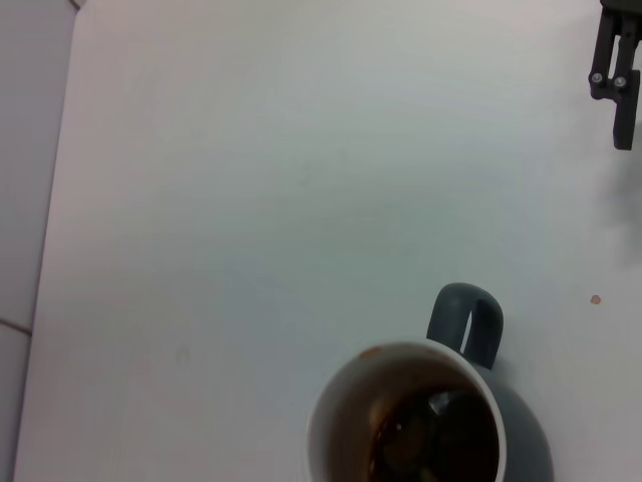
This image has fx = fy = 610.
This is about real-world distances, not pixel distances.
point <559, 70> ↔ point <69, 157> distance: 0.408 m
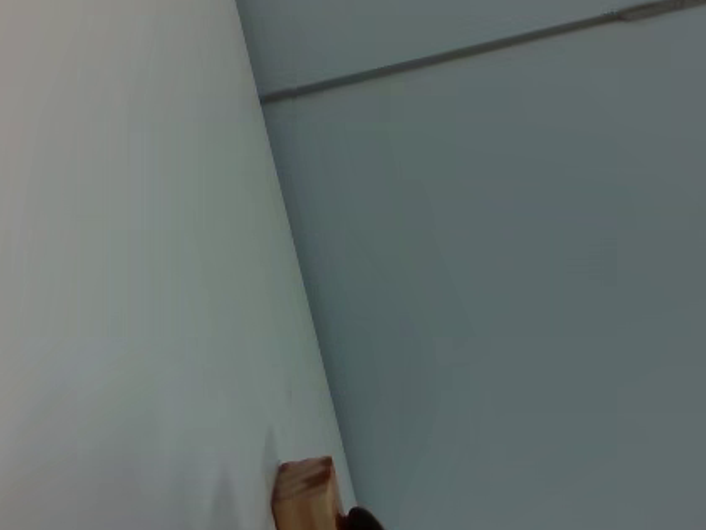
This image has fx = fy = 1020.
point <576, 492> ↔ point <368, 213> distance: 0.179 m
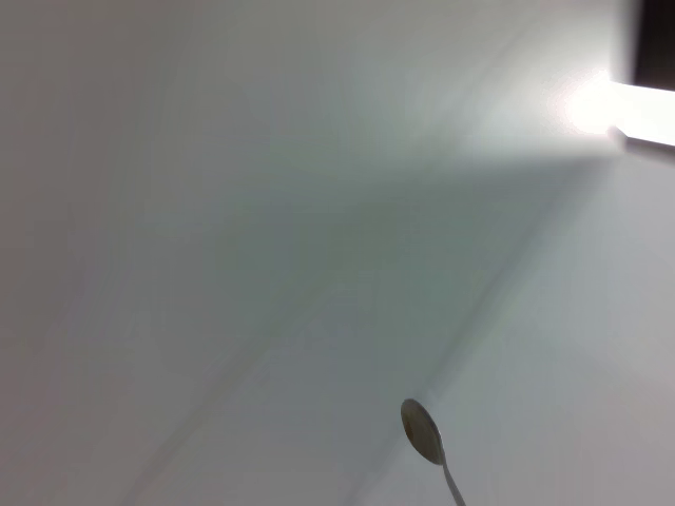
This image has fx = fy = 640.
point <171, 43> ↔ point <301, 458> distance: 0.419 m
